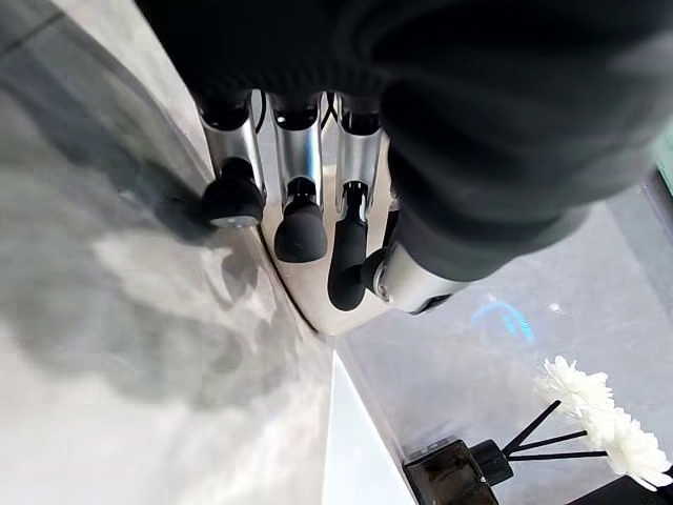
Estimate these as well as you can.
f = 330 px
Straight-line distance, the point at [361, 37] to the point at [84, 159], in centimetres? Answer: 5.3
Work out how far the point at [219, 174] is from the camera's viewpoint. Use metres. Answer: 0.112
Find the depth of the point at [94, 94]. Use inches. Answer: 2.8
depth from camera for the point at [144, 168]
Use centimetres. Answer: 8.0
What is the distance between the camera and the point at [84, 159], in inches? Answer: 2.4
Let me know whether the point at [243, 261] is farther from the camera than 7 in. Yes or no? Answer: no
